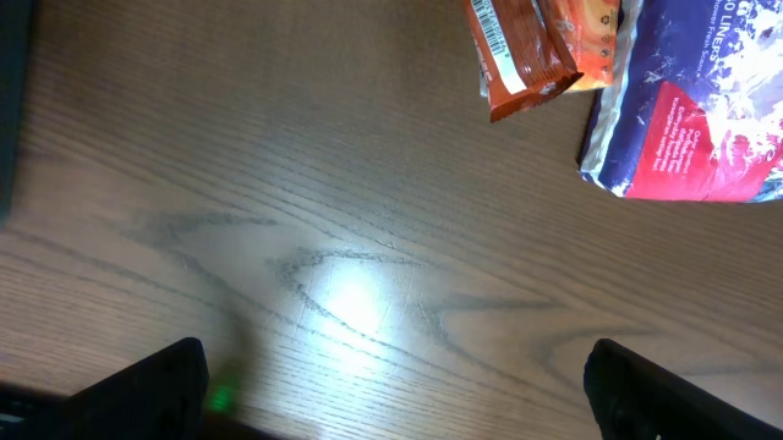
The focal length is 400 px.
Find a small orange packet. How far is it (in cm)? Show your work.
Location: (529, 65)
Edge pixels: (481, 60), (565, 41)
Size in pixels = sqrt((565 - 481)^2 + (60 - 41)^2) = 86 px
Actual size: about 4.2 cm
Depth = focal length * actual size / size in pixels = 400 * 4.2 / 86 = 19.5 cm
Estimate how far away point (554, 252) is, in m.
0.29
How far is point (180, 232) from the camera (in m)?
0.28
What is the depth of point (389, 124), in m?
0.26
